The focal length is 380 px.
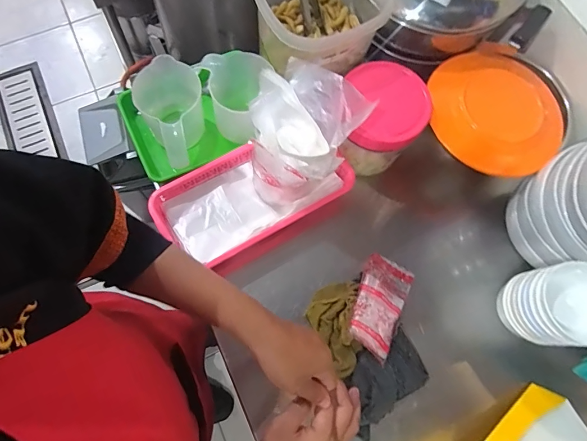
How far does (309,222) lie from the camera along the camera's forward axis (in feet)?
2.043

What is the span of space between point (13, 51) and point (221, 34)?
1190 mm

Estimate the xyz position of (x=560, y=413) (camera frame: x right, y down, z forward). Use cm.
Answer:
(33.7, 24.6, 52.6)

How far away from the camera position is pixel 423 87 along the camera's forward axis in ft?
1.708

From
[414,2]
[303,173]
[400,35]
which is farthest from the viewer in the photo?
[400,35]

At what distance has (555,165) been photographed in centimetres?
52.9

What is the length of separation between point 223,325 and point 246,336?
0.081 feet

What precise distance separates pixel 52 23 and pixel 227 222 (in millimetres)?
1634

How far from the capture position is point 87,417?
18.9cm

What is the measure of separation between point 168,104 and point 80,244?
384mm

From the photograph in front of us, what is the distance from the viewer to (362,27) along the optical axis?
1.577 ft

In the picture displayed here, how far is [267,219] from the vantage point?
0.562 metres

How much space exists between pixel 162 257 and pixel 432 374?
40.3 cm

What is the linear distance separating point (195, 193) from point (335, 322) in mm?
271

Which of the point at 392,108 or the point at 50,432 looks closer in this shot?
the point at 50,432

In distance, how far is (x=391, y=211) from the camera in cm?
61.6

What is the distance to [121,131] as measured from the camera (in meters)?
0.956

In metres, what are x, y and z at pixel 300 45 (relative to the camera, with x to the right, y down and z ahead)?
(0.008, -0.220, 0.487)

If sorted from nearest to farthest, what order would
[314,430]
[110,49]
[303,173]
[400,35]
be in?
1. [314,430]
2. [303,173]
3. [400,35]
4. [110,49]

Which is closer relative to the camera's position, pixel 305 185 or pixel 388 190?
pixel 305 185

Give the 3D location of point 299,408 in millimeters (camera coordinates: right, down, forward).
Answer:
(5, 191, 394)

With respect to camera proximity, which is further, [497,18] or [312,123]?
[497,18]

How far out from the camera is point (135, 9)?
120.8 cm
